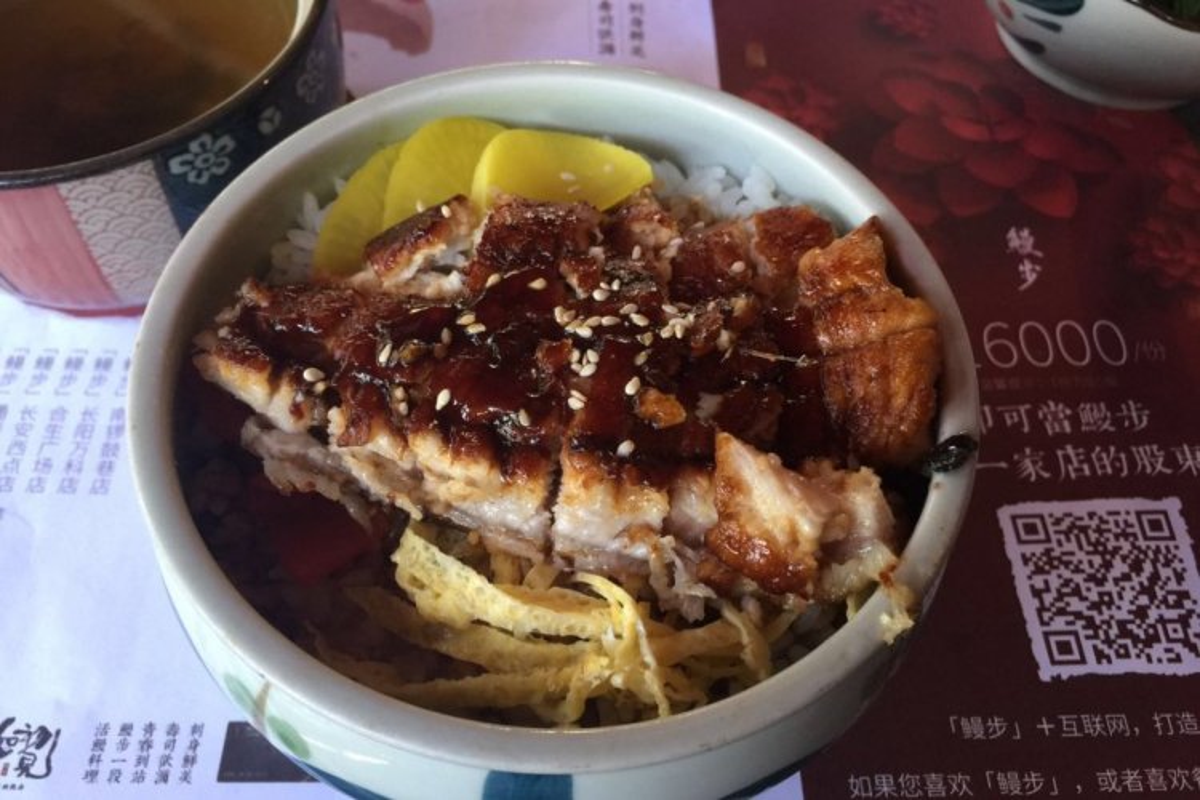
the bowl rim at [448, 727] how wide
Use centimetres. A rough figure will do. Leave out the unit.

14

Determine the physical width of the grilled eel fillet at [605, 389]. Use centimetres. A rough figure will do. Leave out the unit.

7

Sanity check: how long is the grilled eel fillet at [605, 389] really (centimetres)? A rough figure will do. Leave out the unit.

14

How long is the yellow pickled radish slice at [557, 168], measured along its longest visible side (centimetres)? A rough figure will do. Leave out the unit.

4

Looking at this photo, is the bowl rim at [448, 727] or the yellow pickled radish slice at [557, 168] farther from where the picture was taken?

yellow pickled radish slice

